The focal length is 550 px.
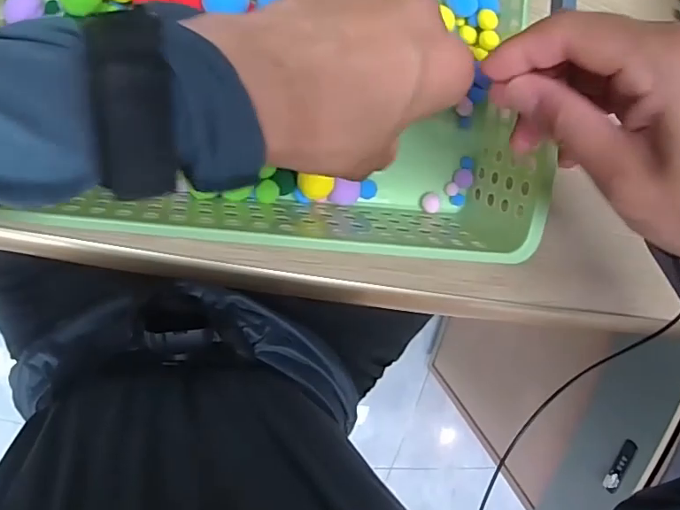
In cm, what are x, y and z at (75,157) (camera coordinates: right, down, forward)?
(-7.9, -3.0, 14.8)

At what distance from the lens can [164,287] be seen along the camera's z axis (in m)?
0.45

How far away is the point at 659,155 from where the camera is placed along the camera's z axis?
180mm

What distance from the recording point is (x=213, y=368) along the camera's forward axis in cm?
42.3

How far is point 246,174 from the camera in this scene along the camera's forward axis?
0.18m

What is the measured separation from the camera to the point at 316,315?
54.5 cm

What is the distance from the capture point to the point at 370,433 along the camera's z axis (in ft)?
4.33

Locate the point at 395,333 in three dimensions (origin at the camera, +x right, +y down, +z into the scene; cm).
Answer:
(6.4, 8.9, 61.2)

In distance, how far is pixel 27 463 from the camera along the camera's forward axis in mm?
286

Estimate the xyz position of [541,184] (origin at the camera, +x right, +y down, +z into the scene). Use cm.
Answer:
(11.7, -3.8, 29.6)

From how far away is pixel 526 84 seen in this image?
21.7cm

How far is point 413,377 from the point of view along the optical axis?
1.31 metres
